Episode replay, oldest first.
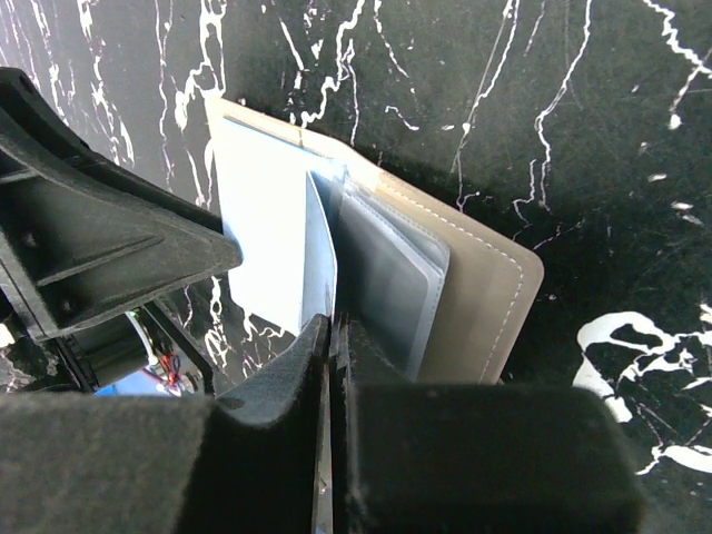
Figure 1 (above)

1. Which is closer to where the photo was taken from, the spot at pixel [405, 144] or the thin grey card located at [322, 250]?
the spot at pixel [405, 144]
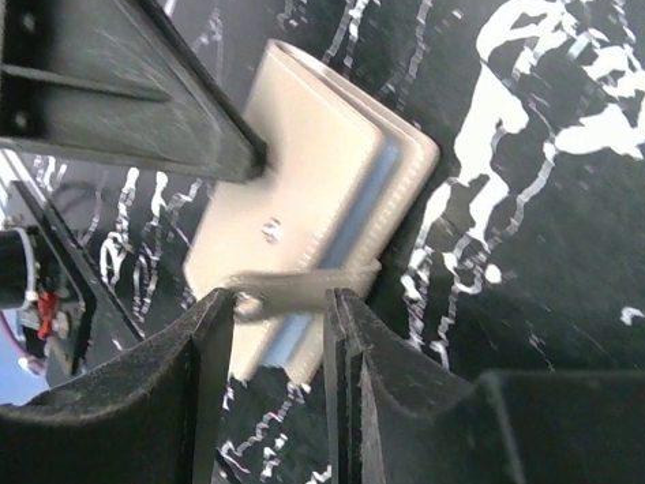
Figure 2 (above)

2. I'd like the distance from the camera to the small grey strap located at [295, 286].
15.5 cm
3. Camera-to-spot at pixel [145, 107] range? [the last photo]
17.1 cm
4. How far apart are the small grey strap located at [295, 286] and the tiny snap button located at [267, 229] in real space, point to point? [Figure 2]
3.4 cm
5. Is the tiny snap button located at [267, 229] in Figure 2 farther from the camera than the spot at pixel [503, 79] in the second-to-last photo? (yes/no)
yes
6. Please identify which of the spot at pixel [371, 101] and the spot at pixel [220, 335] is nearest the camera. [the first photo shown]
the spot at pixel [371, 101]
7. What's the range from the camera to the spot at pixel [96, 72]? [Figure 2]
16.8 cm
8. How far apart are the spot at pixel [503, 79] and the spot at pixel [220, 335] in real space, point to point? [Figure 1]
24.9 cm
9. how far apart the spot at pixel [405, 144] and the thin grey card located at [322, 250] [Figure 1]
5.2 cm
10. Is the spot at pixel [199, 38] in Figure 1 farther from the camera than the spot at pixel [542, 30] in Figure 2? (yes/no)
yes
